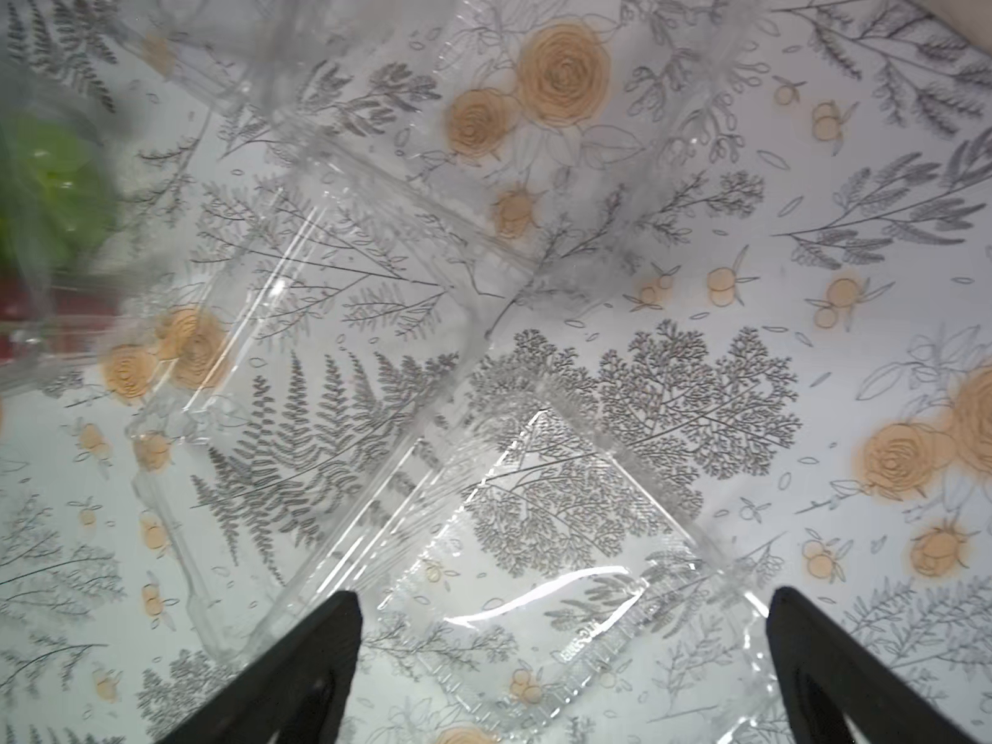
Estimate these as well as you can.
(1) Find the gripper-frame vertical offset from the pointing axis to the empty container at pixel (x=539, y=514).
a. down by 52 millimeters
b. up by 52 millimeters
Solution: a.
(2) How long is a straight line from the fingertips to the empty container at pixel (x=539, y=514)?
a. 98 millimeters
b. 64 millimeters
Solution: a.
